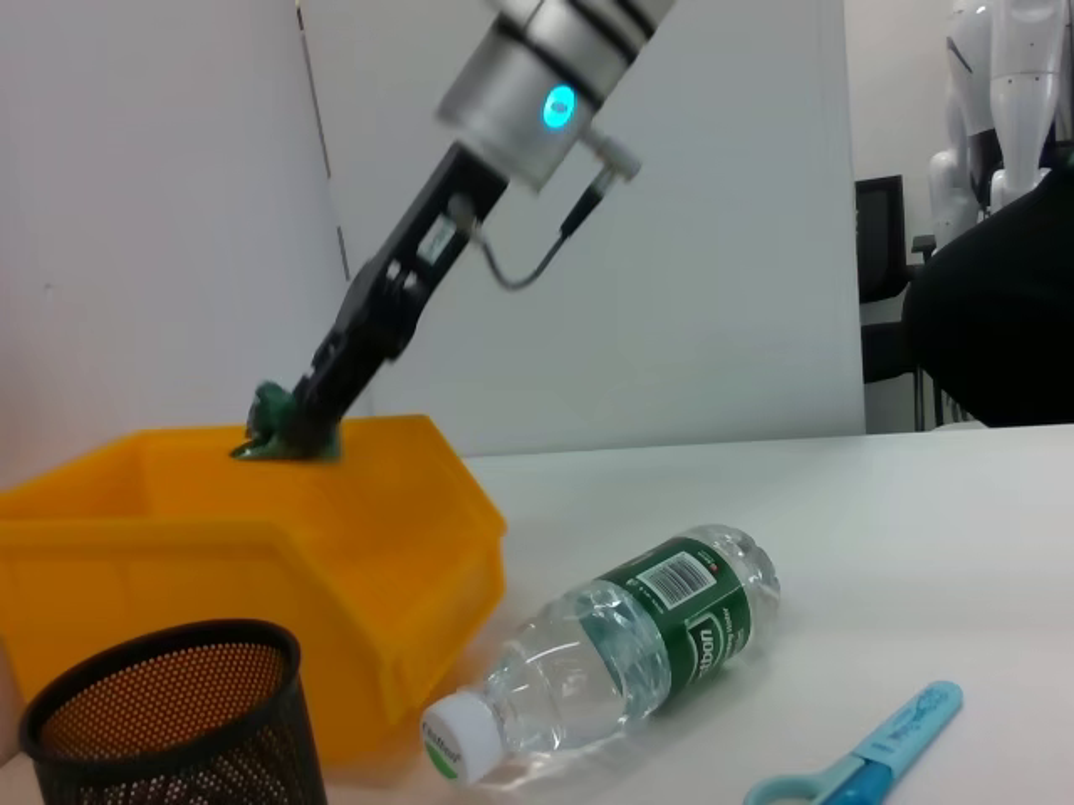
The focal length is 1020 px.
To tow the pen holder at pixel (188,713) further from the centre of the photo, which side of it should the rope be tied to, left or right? left
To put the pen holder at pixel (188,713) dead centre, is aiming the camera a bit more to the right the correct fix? no
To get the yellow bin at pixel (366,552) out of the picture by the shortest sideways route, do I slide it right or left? left
